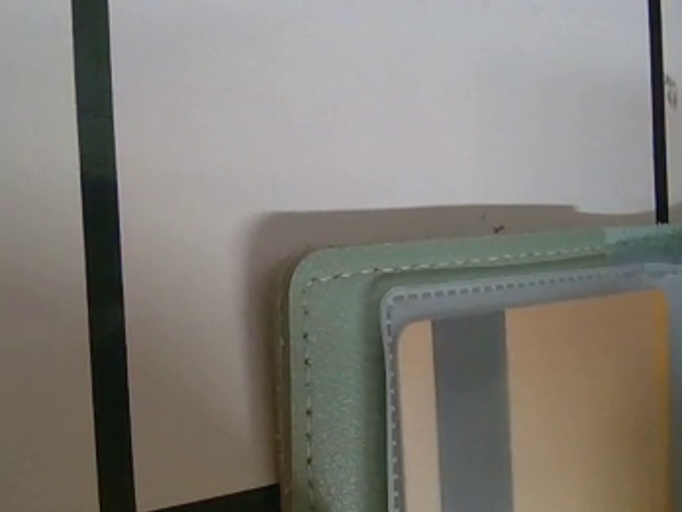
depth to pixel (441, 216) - 10.8 cm.
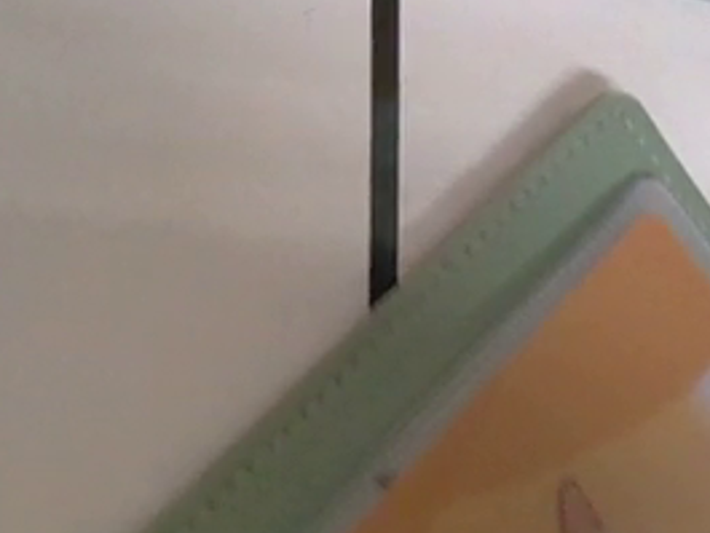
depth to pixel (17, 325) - 12.1 cm.
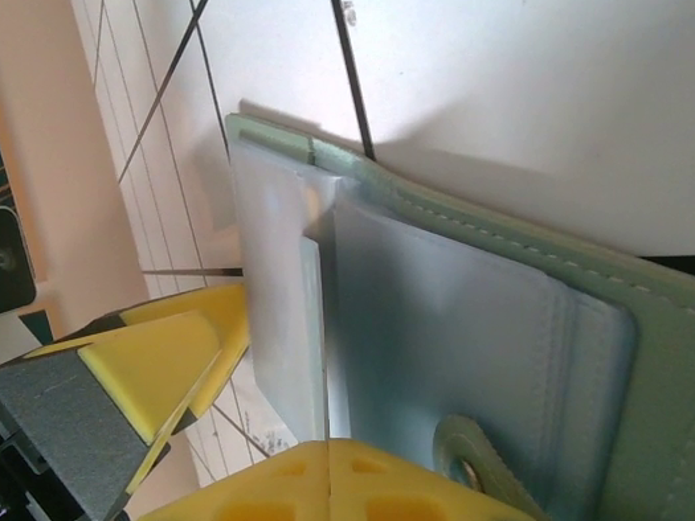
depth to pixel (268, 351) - 17.7 cm.
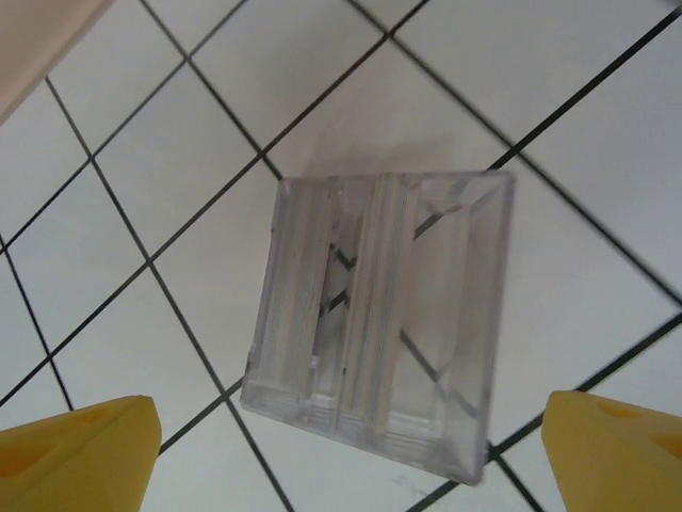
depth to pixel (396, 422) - 20.0 cm.
